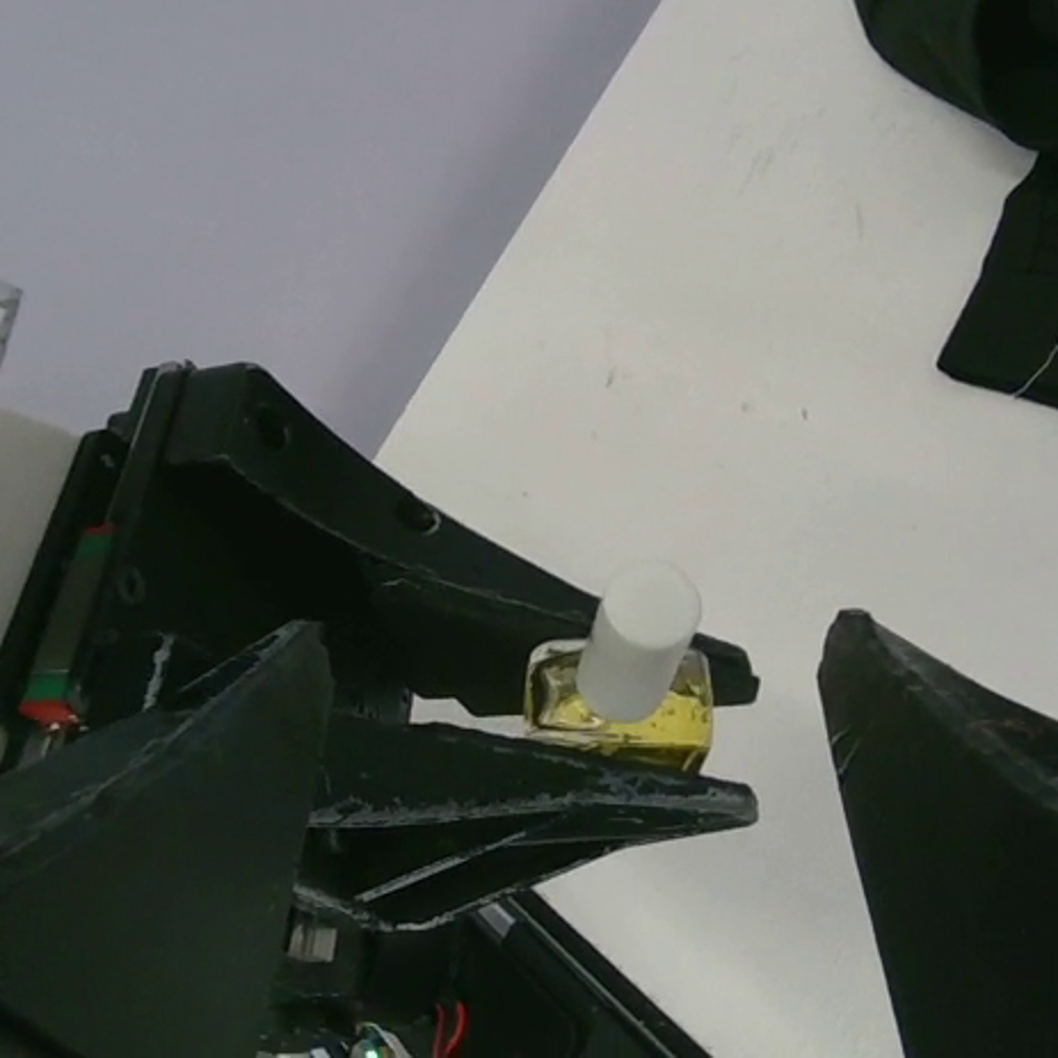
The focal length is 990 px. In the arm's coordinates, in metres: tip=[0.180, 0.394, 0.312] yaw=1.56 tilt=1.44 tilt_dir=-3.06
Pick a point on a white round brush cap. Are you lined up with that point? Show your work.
White round brush cap: pixel (645, 613)
Where the gripper would land if it went straight down: (615, 658)
Error right in the image ≈ 0.010 m
Error up in the image ≈ 0.003 m
Image right, in the arm's axes = (cos(yaw), sin(yaw)) = (cos(1.56), sin(1.56)) = (0.011, 1.000)
Image up, in the arm's axes = (-sin(yaw), cos(yaw)) = (-1.000, 0.011)
Move = error right * image right + error up * image up = 0.010 * (0.011, 1.000) + 0.003 * (-1.000, 0.011) = (-0.003, 0.010) m
Target = tip + move = (0.180, 0.394) + (-0.003, 0.010) = (0.177, 0.404) m
Distance to move = sqrt((-0.003)^2 + 0.010^2) = 0.010 m
Lined up (within 0.02 m)? 0.010 < 0.02, so yes
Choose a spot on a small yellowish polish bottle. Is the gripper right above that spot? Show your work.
Small yellowish polish bottle: pixel (620, 702)
Where the gripper would land if it went straight down: (615, 658)
Error right in the image ≈ -0.007 m
Error up in the image ≈ -0.002 m
Image right, in the arm's axes = (cos(yaw), sin(yaw)) = (cos(1.56), sin(1.56)) = (0.011, 1.000)
Image up, in the arm's axes = (-sin(yaw), cos(yaw)) = (-1.000, 0.011)
Move = error right * image right + error up * image up = -0.007 * (0.011, 1.000) + (-0.002) * (-1.000, 0.011) = (0.002, -0.007) m
Target = tip + move = (0.180, 0.394) + (0.002, -0.007) = (0.182, 0.387) m
Distance to move = sqrt(0.002^2 + (-0.007)^2) = 0.007 m
Lined up (within 0.02 m)? 0.007 < 0.02, so yes
